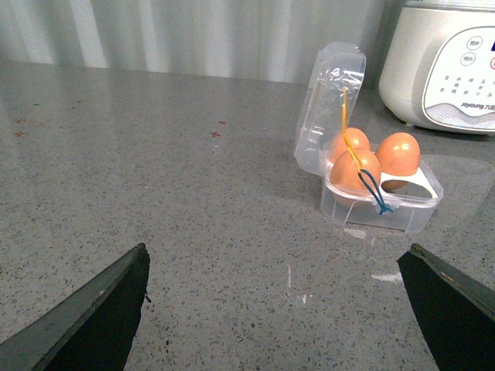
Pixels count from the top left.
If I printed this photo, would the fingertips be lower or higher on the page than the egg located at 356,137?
Lower.
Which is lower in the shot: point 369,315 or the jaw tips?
Point 369,315.
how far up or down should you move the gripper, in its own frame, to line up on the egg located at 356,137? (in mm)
Down by 33 mm.
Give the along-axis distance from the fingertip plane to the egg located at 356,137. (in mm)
201 mm.
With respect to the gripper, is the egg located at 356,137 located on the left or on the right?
Right.
